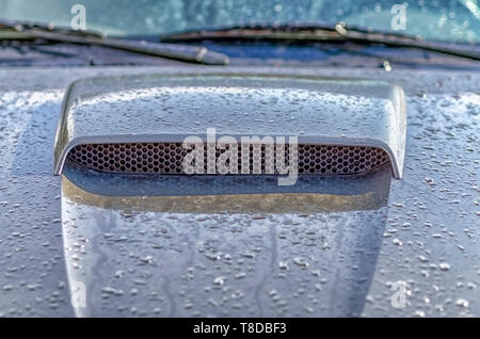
What's the overall length of the air intake vent?
(1) 0.3 meters
(2) 0.5 meters
(3) 1.8 meters
(4) 0.9 meters
(2) 0.5 meters
What's the camera depth reading for the air intake vent?
(1) 1.9 meters
(2) 3.4 meters
(1) 1.9 meters
How far is the hood scoop at (230, 125) located from the air intake vent at (176, 156), in meters? Round it.
0.1 meters
How long is it, the hood scoop?
(1) 0.3 meters
(2) 0.2 meters
(3) 0.1 meters
(4) 0.5 meters
(4) 0.5 meters
